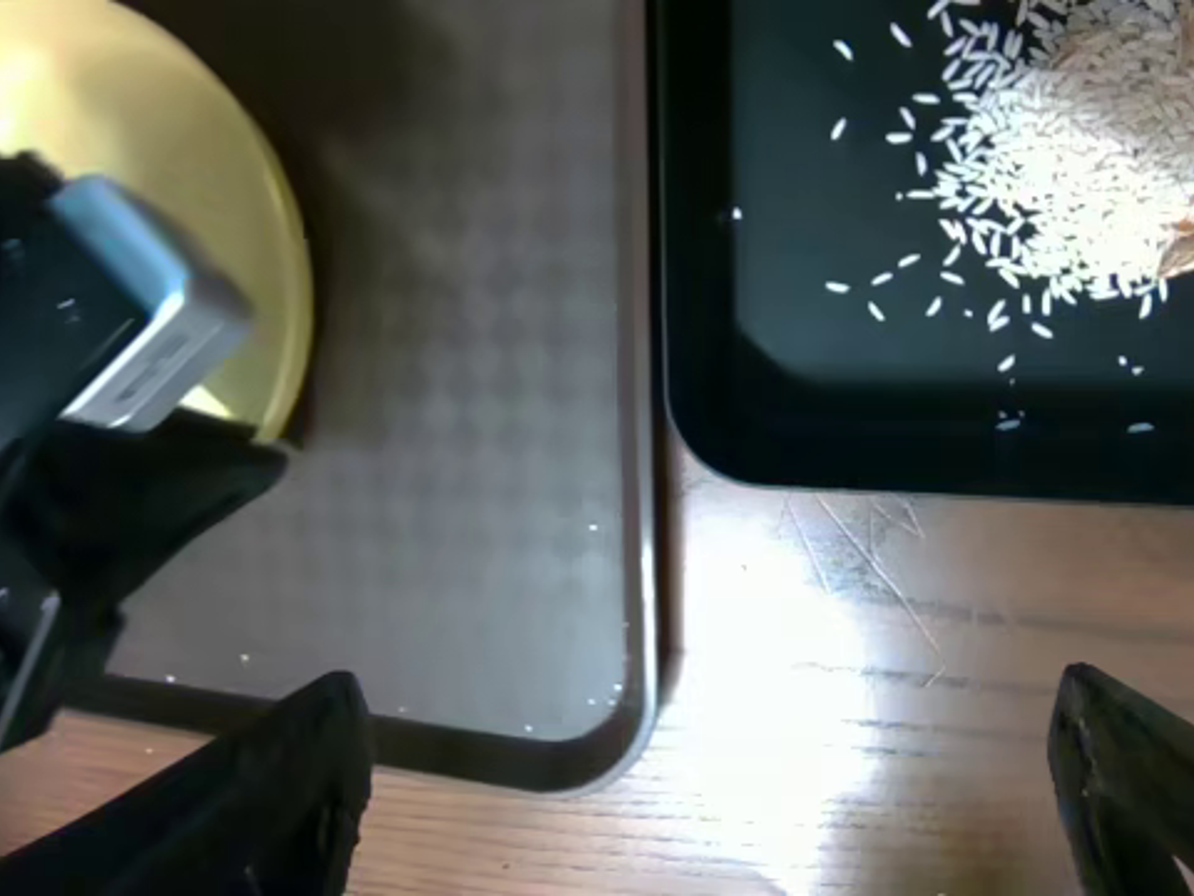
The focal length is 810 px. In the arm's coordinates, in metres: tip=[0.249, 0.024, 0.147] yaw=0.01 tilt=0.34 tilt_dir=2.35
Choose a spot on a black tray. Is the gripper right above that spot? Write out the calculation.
Black tray: at (827, 399)
Where the gripper would land: (806, 496)
Gap right in the image ≈ 0.001 m
Gap up in the image ≈ 0.020 m
Image right, in the arm's axes = (cos(yaw), sin(yaw)) = (cos(0.01), sin(0.01)) = (1.000, 0.010)
Image up, in the arm's axes = (-sin(yaw), cos(yaw)) = (-0.010, 1.000)
Move = gap right · image right + gap up · image up = 0.001 · (1.000, 0.010) + 0.020 · (-0.010, 1.000) = (0.001, 0.020) m
New position = tip + move = (0.249, 0.024) + (0.001, 0.020) = (0.250, 0.044) m
Length of the move = √(0.001² + 0.020²) = 0.02002 m
Lined up (within 0.02 m)? 0.02002 ≥ 0.02, so no
